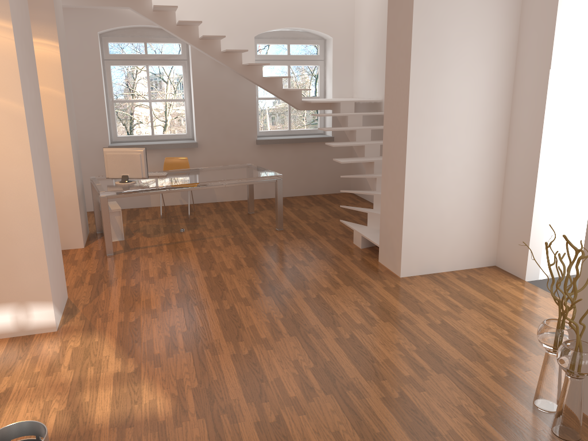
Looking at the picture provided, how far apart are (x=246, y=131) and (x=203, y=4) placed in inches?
78.1

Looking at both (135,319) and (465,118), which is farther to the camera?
(465,118)

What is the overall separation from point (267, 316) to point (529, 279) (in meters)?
2.65

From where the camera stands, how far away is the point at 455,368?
3.48 metres

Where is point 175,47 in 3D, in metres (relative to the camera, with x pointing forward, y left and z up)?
(9.61, 2.23, 3.25)

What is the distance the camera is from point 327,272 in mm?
5266

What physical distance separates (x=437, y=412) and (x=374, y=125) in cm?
558

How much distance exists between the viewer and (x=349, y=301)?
457 cm

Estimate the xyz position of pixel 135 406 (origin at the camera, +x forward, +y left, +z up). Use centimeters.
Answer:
(311, 97, -114)

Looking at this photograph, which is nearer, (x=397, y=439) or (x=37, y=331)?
(x=397, y=439)

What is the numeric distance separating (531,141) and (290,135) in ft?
15.6

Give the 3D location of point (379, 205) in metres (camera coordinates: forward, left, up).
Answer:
(6.27, -1.05, 0.19)

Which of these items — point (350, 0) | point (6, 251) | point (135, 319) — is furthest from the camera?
point (350, 0)

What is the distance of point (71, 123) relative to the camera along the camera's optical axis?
598cm

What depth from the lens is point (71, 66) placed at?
24.0 feet

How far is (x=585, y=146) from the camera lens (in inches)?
189

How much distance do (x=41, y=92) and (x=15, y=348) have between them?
3.03 meters

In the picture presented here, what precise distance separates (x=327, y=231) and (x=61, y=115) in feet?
11.4

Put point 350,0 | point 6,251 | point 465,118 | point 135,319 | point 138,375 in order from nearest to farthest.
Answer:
point 138,375, point 6,251, point 135,319, point 465,118, point 350,0

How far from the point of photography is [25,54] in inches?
150

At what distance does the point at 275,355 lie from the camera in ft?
12.1

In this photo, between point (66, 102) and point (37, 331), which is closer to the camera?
point (37, 331)

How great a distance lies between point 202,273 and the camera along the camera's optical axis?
17.3 ft
